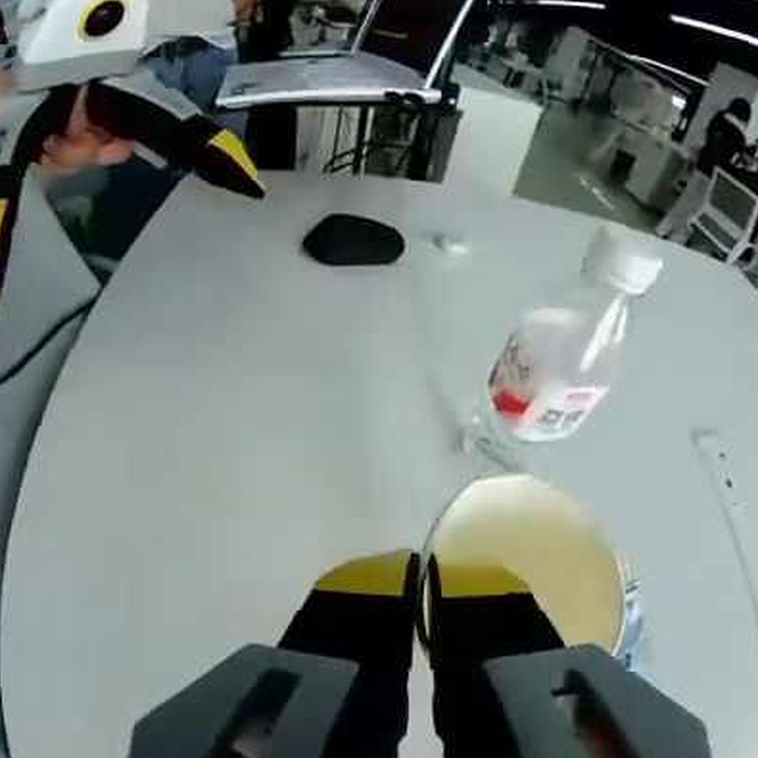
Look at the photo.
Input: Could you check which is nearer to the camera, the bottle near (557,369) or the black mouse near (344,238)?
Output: That would be the bottle.
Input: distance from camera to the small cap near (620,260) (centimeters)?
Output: Close to 14.1 centimeters.
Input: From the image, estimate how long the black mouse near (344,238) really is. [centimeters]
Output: Looks like 9.8 centimeters.
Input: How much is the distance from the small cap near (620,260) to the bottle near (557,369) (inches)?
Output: Roughly 2.2 inches in a straight line.
